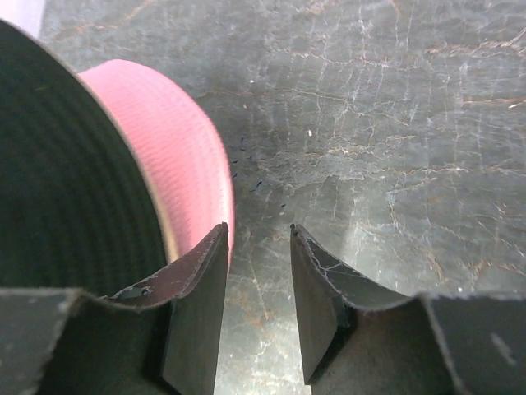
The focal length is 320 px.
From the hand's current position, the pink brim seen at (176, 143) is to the left.
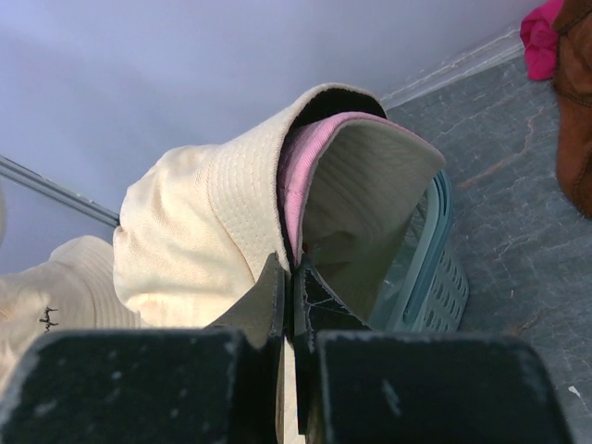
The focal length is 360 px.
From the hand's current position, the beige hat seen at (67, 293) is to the left.
